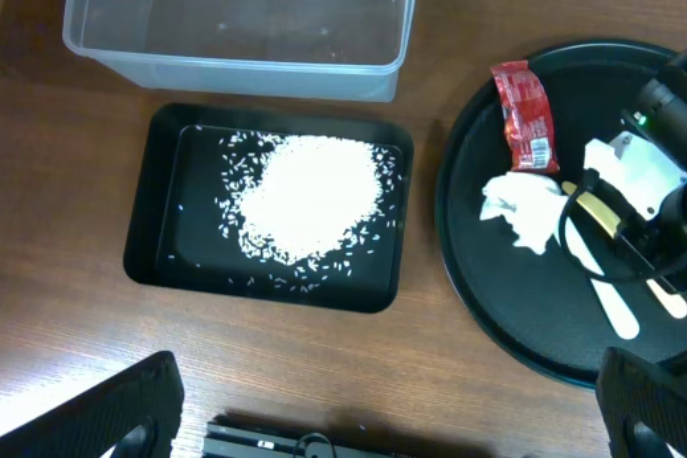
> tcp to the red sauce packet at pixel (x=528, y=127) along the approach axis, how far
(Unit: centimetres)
35.9
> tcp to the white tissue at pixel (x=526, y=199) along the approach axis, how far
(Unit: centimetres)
31.6
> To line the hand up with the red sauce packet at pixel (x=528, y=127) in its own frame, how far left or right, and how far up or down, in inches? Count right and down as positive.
[+5.4, +1.4]
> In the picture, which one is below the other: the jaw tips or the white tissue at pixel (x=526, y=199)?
the jaw tips
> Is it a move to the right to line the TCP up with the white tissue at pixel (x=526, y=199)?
yes
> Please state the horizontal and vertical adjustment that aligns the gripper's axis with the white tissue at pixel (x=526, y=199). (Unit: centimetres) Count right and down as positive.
[+12.9, +9.4]
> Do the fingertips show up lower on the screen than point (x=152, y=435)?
no
